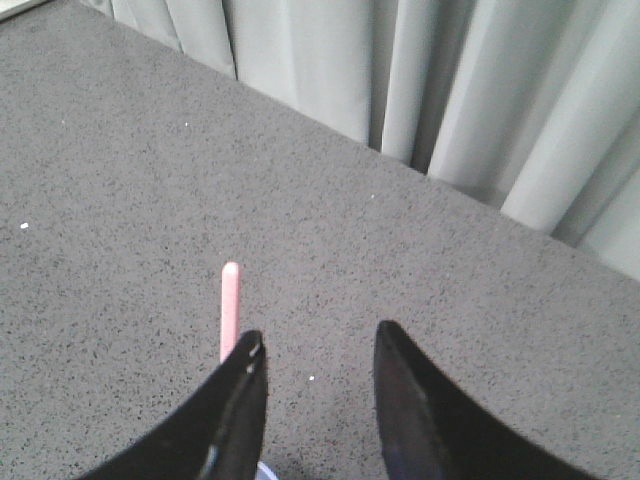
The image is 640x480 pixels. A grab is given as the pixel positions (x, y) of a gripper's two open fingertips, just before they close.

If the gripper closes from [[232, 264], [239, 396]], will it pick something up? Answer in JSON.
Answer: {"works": true}

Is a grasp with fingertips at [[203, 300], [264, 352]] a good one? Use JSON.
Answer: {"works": true}

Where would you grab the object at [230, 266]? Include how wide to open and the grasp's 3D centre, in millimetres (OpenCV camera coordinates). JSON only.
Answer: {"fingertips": [[202, 322], [268, 324]], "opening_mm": 31, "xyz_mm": [-38, 44, 228]}

